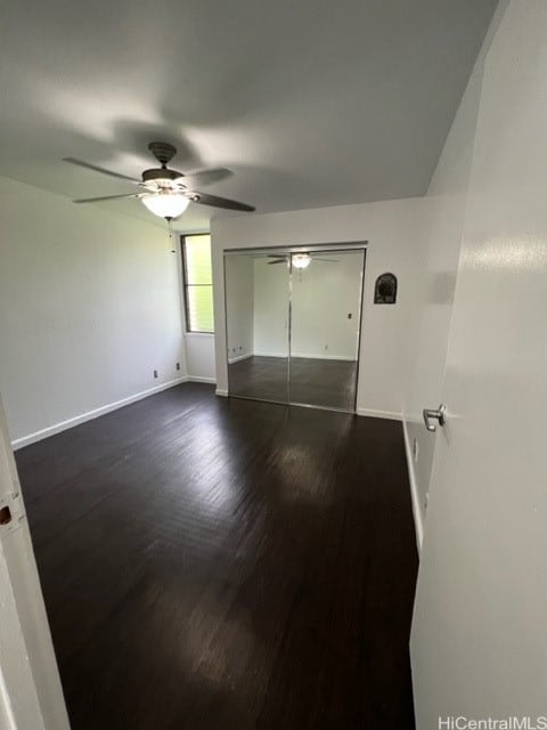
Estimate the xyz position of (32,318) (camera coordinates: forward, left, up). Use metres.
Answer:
(2.96, 2.40, 0.46)

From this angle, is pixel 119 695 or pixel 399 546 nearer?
pixel 119 695

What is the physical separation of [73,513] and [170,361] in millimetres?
2977

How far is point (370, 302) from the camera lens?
11.4 ft

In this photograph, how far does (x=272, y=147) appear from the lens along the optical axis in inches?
82.2

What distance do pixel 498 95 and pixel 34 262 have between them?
12.0ft

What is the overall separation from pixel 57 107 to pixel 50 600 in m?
2.59

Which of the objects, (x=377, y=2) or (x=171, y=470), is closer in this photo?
(x=377, y=2)

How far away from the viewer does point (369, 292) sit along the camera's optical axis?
346cm

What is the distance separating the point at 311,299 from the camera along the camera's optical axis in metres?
4.45

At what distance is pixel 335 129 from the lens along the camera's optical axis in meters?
1.86

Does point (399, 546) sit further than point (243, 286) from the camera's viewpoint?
No

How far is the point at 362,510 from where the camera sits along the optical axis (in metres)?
2.08

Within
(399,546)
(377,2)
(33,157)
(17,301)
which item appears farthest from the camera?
(17,301)

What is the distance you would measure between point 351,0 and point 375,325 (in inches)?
108

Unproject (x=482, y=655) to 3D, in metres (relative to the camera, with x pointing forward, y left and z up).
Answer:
(0.56, -0.40, -0.55)

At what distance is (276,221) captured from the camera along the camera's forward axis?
3.69 m

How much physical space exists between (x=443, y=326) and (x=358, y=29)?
135 cm

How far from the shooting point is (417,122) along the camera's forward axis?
178 cm

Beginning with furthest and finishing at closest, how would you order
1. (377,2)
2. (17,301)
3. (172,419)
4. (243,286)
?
(243,286) > (172,419) > (17,301) > (377,2)

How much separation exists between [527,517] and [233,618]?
1452 mm

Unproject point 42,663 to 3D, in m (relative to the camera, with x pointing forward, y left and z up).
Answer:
(0.64, 0.50, -0.64)

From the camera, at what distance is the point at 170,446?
3.00 m
